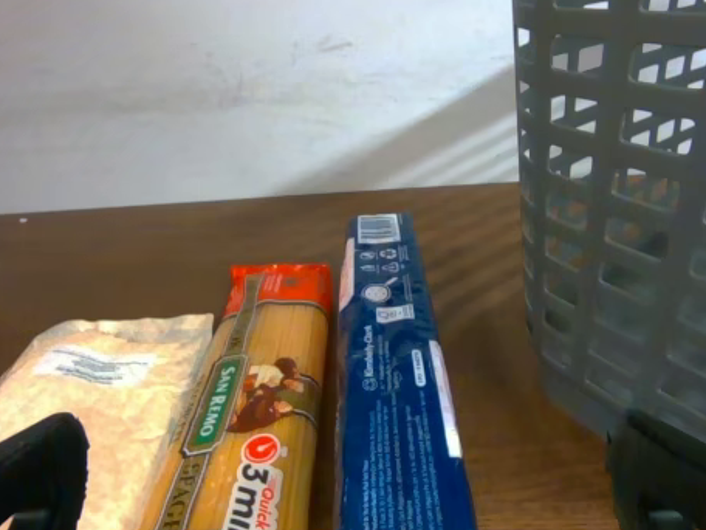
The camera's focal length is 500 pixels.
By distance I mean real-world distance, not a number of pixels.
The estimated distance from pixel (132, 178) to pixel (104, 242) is 10.5 cm.
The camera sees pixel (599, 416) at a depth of 27.7 cm.
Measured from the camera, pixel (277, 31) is 53.7 cm away.
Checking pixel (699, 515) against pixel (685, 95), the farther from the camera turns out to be pixel (685, 95).
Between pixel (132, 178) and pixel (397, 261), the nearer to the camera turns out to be pixel (397, 261).
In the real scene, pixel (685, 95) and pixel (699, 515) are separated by 14.3 cm, point to point.
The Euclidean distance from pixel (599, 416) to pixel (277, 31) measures 47.6 cm.
